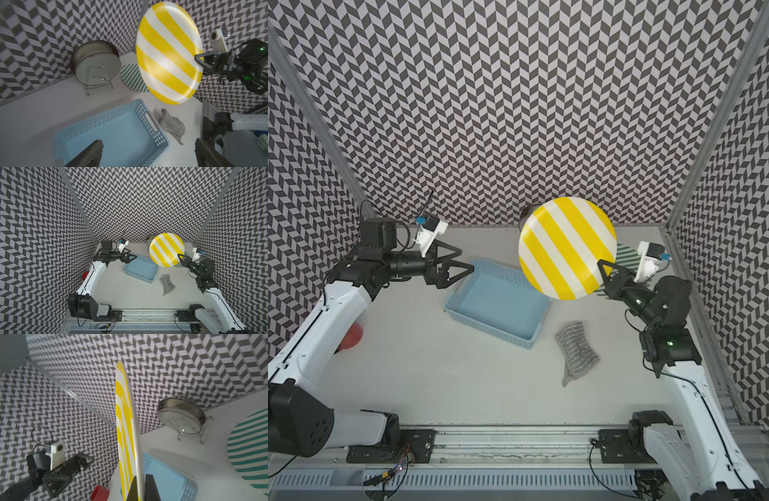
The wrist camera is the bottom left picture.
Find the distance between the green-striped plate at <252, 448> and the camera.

27.7 centimetres

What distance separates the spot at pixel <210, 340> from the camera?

32.8 centimetres

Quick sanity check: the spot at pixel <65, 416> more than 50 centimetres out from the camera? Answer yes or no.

yes

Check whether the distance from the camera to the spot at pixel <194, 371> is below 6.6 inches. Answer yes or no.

no

